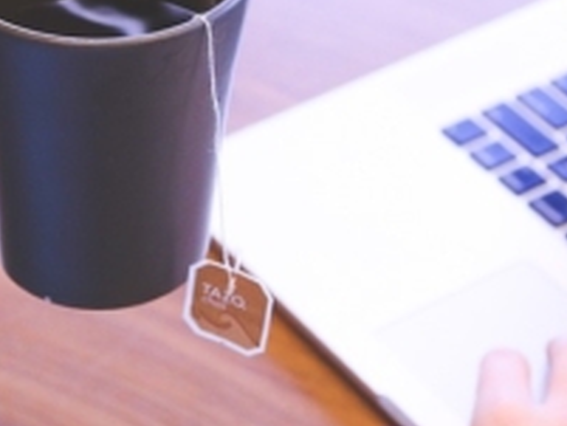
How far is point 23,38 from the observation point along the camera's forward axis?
0.55m

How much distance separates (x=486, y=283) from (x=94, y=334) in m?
0.19

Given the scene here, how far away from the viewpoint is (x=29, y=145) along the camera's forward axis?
61cm

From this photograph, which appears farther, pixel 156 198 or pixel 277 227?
pixel 277 227

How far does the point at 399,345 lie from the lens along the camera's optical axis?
0.82 m

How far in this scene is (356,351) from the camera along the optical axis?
0.81 metres

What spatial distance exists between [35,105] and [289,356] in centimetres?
28

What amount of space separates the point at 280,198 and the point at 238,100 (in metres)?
0.09

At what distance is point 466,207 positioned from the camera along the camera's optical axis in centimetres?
89

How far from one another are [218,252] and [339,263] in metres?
0.06

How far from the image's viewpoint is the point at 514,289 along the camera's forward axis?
853 millimetres

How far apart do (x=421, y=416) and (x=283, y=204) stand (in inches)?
5.7

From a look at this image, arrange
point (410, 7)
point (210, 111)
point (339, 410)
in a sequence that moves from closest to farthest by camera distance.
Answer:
point (210, 111)
point (339, 410)
point (410, 7)

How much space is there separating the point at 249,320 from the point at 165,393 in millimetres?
111

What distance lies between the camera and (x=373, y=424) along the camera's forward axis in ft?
2.62

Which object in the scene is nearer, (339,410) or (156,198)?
(156,198)

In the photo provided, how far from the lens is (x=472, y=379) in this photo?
807 millimetres

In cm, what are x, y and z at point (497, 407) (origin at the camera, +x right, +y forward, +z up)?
(9, 76, -8)

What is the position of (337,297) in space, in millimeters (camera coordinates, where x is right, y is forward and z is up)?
(25, 838, -40)

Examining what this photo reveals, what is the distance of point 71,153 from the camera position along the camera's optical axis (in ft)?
1.97

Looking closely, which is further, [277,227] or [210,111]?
[277,227]

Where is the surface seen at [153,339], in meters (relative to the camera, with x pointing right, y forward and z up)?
(-0.06, 0.83, -0.06)

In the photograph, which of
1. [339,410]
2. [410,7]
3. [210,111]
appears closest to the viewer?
[210,111]
